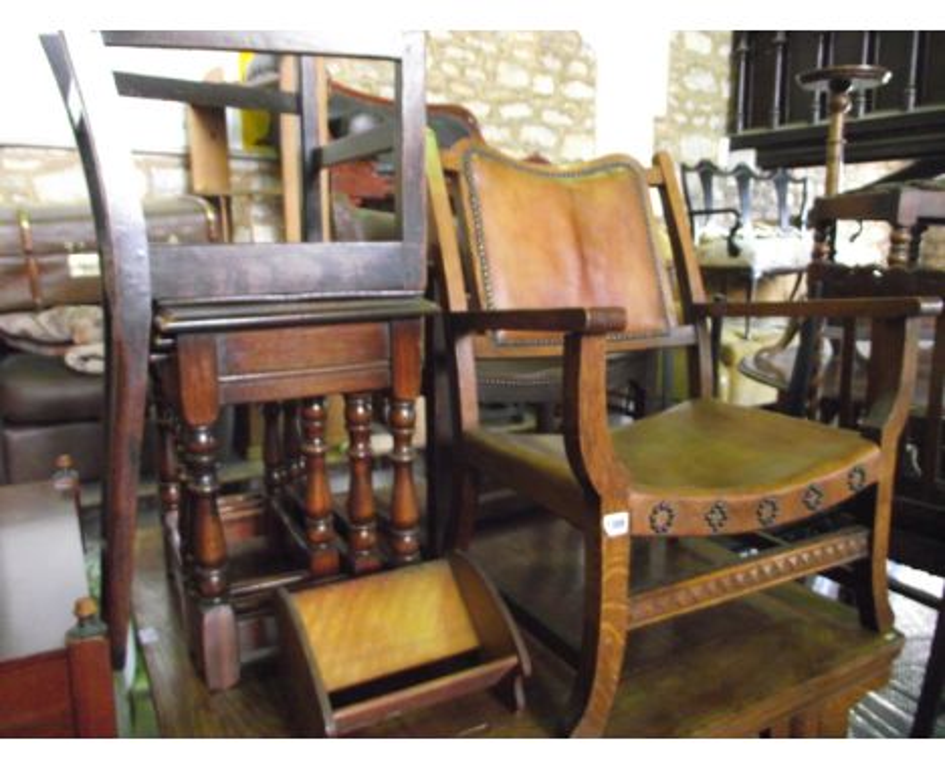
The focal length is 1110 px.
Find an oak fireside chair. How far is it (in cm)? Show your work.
Location: (671, 457)
Endpoints: (437, 154), (869, 626)
Size in pixels = sqrt((869 - 437)^2 + (626 - 154)^2) = 640 px
Real size: about 88.7 cm
Depth = focal length * real size / size in pixels = 1110 * 88.7 / 640 = 153.8 cm
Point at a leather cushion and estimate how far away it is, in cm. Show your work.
Location: (695, 469)
Endpoints: (469, 457), (877, 469)
Size in pixels = sqrt((877 - 469)^2 + (469 - 457)^2) = 408 px
Real size: about 53.8 cm
Depth = focal length * real size / size in pixels = 1110 * 53.8 / 408 = 146.4 cm
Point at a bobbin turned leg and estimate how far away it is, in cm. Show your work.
Location: (206, 517)
Endpoints: (194, 336), (219, 687)
Size in pixels = sqrt((219 - 194)^2 + (687 - 336)^2) = 352 px
Real size: about 45.5 cm
Depth = focal length * real size / size in pixels = 1110 * 45.5 / 352 = 143.5 cm
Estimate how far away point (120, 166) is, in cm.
128.4
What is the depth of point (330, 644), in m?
1.418
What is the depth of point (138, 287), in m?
1.307
